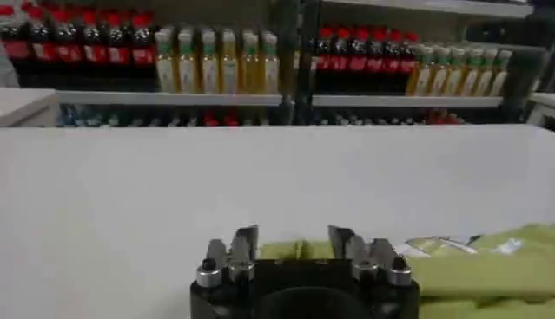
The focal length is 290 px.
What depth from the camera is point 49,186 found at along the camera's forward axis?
1.112 feet

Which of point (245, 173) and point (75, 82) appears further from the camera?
point (75, 82)

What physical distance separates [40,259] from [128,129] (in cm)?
30.4

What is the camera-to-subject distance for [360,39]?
3.503ft

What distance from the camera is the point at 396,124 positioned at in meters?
1.338

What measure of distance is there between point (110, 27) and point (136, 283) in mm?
944

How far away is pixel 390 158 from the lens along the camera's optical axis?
0.483 m

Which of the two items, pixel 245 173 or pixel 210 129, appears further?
pixel 210 129

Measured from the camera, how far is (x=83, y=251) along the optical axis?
25.4 cm

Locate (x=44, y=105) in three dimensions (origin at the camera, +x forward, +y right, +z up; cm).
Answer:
(66.2, -54.0, 12.6)

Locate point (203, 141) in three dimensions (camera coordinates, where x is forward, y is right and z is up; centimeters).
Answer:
(48.5, -12.5, 3.0)

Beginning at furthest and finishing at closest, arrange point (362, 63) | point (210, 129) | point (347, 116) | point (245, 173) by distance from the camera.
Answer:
point (347, 116)
point (362, 63)
point (210, 129)
point (245, 173)

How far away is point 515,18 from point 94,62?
1.629m

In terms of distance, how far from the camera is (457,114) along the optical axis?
1462 millimetres

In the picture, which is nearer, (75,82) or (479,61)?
(75,82)

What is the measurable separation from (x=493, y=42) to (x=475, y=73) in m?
0.278

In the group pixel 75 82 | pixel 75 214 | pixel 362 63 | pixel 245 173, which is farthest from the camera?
pixel 362 63

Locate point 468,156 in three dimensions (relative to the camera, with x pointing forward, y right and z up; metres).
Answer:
(0.512, 0.344, 0.005)

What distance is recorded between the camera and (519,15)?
1.131m

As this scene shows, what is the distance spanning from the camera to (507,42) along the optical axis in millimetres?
1248

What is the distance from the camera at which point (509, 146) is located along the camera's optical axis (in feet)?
1.893

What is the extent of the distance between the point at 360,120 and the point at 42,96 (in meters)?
1.148

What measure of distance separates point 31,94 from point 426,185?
0.846 m
